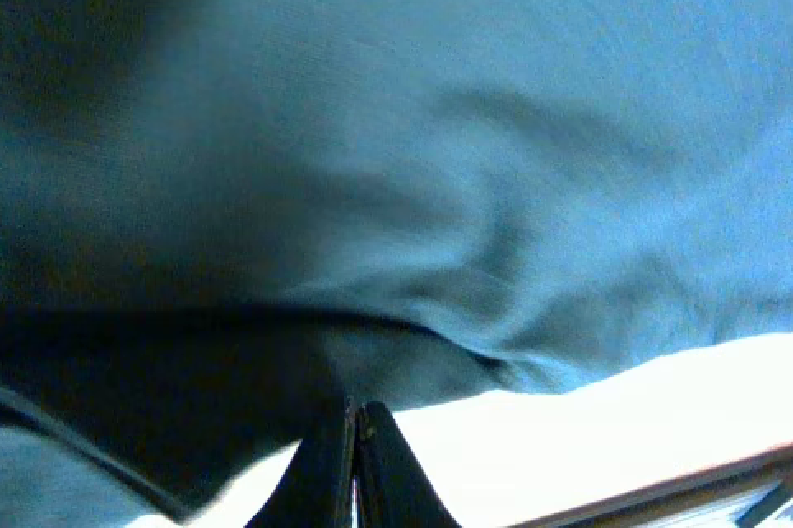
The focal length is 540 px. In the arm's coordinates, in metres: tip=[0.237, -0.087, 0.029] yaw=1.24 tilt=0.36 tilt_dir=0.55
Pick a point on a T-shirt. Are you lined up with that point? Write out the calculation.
T-shirt: pixel (252, 175)
Spot straight below the gripper: (312, 290)
Offset right in the picture ≈ -0.009 m
Offset up in the picture ≈ 0.031 m
Picture right, in the arm's axes = (cos(yaw), sin(yaw)) = (cos(1.24), sin(1.24)) = (0.325, 0.946)
Picture up, in the arm's axes = (-sin(yaw), cos(yaw)) = (-0.946, 0.325)
Move = offset right × picture right + offset up × picture up = -0.009 × (0.325, 0.946) + 0.031 × (-0.946, 0.325) = (-0.032, 0.002) m
Target = tip + move = (0.237, -0.087) + (-0.032, 0.002) = (0.205, -0.085) m
Length of the move = √((-0.032)² + 0.002²) = 0.032 m
Lined up (within 0.02 m)? 0.032 ≥ 0.02, so no
